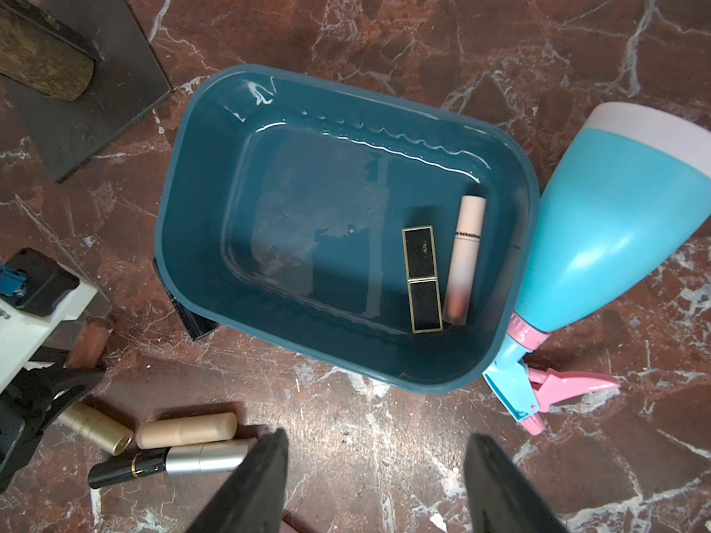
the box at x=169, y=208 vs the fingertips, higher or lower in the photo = higher
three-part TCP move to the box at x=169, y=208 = left by 146mm, up by 3mm, forward by 169mm
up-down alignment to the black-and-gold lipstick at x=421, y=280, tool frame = down by 47mm
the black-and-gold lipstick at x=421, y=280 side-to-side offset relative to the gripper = right by 34mm
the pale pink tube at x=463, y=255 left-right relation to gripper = right
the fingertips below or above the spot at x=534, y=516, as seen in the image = above
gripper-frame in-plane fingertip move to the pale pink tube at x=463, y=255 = right by 66mm, down by 31mm
